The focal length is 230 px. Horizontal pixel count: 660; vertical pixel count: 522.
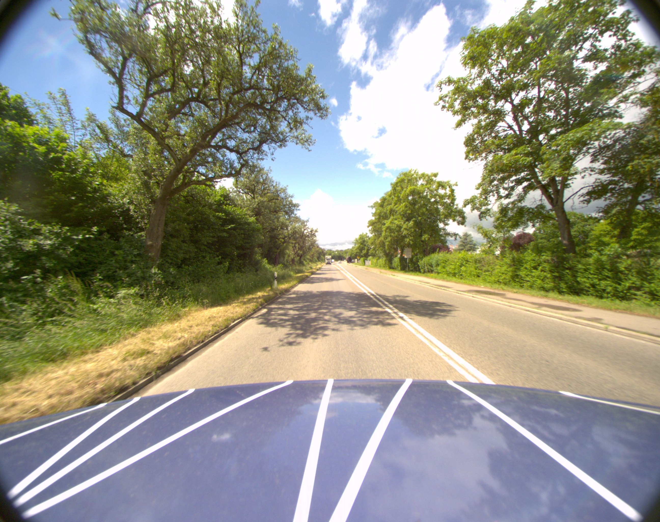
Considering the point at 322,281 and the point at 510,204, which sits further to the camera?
the point at 322,281

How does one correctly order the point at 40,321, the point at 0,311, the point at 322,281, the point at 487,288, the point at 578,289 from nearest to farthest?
the point at 0,311, the point at 40,321, the point at 578,289, the point at 487,288, the point at 322,281

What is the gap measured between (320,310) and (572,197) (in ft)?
41.2

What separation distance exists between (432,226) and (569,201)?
1425cm

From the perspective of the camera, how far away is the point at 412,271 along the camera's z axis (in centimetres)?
2631

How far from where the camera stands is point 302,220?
130 ft

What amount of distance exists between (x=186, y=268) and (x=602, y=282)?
57.8 feet

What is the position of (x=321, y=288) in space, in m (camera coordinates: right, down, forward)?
(-0.60, 1.55, 14.38)

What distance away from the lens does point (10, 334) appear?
4.30 meters

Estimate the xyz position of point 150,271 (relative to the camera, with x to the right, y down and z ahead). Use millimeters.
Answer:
(-6508, 267, 8335)

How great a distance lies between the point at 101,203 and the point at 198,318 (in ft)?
17.8

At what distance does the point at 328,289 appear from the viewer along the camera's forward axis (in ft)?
44.8

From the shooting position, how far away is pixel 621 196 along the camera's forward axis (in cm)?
978

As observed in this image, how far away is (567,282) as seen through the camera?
387 inches

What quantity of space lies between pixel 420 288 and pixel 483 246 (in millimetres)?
6885

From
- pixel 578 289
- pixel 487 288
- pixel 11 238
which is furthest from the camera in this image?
pixel 487 288

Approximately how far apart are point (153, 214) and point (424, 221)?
81.3 feet

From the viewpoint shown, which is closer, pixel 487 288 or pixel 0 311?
pixel 0 311

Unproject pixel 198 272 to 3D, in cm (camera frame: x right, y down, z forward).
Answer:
(-629, 44, 1103)

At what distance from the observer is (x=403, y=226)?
2580cm

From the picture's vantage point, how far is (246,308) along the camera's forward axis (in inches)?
313

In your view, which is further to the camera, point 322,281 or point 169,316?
point 322,281

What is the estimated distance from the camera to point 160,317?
667cm
